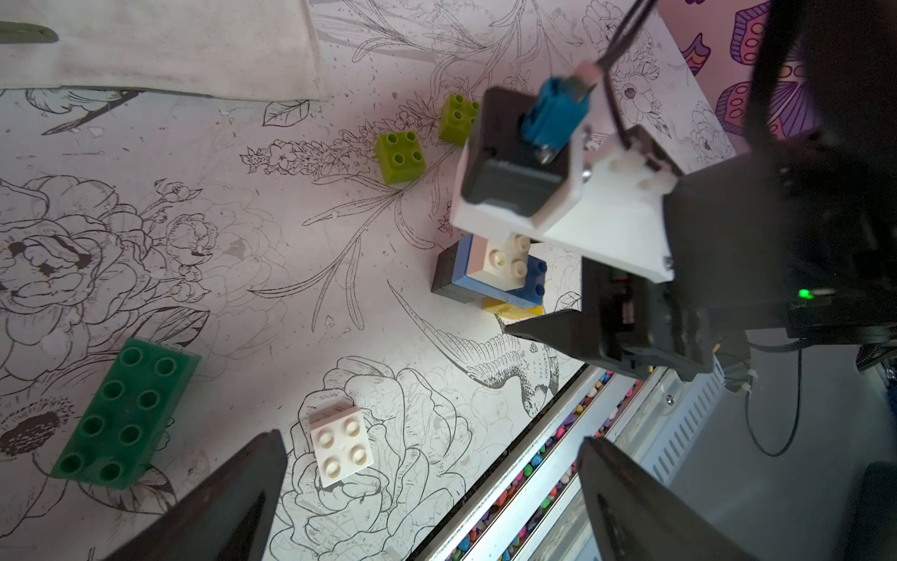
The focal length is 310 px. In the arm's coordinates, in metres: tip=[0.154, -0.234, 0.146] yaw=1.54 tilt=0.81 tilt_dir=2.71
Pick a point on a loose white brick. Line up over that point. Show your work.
Loose white brick: pixel (339, 447)
Going straight down, the gripper lands at: (361, 405)
Gap right in the image ~ -0.015 m
Gap up in the image ~ -0.020 m
Image right, in the arm's axes = (cos(yaw), sin(yaw)) = (cos(1.54), sin(1.54)) = (0.031, 1.000)
Image up, in the arm's axes = (-sin(yaw), cos(yaw)) = (-1.000, 0.031)
Move = gap right * image right + gap up * image up = -0.015 * (0.031, 1.000) + (-0.020) * (-1.000, 0.031) = (0.020, -0.016) m
New position = tip + move = (0.154, -0.234) + (0.020, -0.016) = (0.174, -0.250) m
Distance to move = sqrt(0.020**2 + (-0.016)**2) = 0.026 m
Lined up before the move (within 0.02 m)? 0.026 >= 0.02, so no
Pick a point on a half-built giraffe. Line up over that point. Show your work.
Half-built giraffe: pixel (505, 272)
Going straight down, the gripper lands at: (361, 405)
Gap right in the image ~ 0.070 m
Gap up in the image ~ 0.074 m
Image right, in the arm's axes = (cos(yaw), sin(yaw)) = (cos(1.54), sin(1.54)) = (0.031, 1.000)
Image up, in the arm's axes = (-sin(yaw), cos(yaw)) = (-1.000, 0.031)
Move = gap right * image right + gap up * image up = 0.070 * (0.031, 1.000) + 0.074 * (-1.000, 0.031) = (-0.072, 0.072) m
New position = tip + move = (0.154, -0.234) + (-0.072, 0.072) = (0.082, -0.162) m
Distance to move = sqrt((-0.072)**2 + 0.072**2) = 0.102 m
Lined up before the move (within 0.02 m)? 0.102 >= 0.02, so no
